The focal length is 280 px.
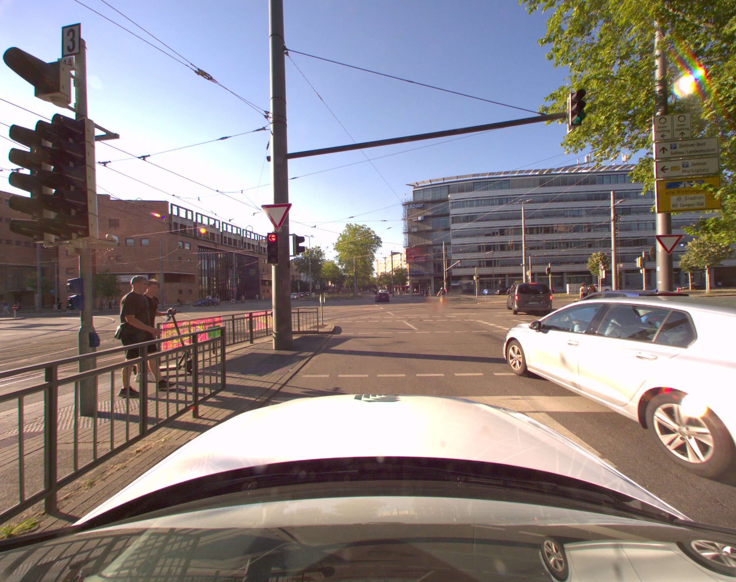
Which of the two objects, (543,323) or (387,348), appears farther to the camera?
(387,348)

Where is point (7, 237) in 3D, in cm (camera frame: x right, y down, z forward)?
(-6578, -927, 4959)

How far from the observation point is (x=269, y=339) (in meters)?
9.26

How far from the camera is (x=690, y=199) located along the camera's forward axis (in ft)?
32.7

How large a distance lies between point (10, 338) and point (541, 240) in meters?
69.6

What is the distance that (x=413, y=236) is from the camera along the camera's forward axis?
6432cm

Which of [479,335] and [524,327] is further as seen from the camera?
[479,335]

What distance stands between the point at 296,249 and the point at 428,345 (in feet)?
14.7

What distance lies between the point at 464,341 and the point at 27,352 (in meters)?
13.6

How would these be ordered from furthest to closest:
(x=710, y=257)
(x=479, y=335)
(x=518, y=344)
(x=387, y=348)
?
(x=710, y=257) > (x=479, y=335) > (x=387, y=348) > (x=518, y=344)

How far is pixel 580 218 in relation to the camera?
5715 centimetres

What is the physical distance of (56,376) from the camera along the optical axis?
5.78m

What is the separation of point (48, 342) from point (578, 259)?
72811 millimetres

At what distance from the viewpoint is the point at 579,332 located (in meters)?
3.66

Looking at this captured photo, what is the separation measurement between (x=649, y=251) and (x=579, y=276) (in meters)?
14.6

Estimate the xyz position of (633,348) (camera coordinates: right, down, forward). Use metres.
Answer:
(2.64, 0.59, 2.79)

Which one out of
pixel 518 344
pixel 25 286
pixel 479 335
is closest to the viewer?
pixel 518 344

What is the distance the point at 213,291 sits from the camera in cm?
6371

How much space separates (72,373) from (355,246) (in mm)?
63411

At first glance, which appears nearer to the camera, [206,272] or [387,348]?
[387,348]

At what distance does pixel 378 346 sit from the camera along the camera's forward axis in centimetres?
768

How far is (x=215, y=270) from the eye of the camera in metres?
64.2

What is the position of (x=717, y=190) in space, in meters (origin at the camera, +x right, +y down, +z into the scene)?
(12.29, -3.47, 9.82)
